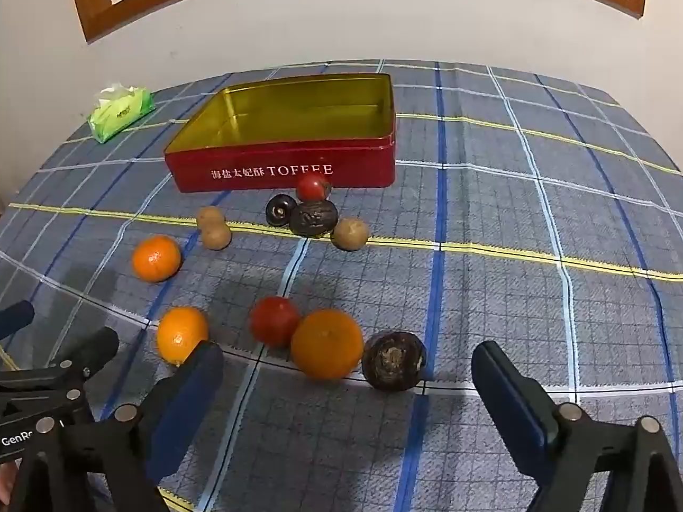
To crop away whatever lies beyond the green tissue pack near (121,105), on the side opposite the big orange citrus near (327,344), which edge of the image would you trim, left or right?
left
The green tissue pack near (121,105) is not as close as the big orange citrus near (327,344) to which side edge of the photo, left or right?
right
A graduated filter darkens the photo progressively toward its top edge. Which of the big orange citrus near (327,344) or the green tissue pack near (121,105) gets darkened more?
the green tissue pack
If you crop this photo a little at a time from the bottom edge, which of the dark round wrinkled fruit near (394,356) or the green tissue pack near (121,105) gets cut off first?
the dark round wrinkled fruit
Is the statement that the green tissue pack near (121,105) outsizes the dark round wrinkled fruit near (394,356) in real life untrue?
no
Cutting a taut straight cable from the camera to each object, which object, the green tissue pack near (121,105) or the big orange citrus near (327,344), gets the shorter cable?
the big orange citrus
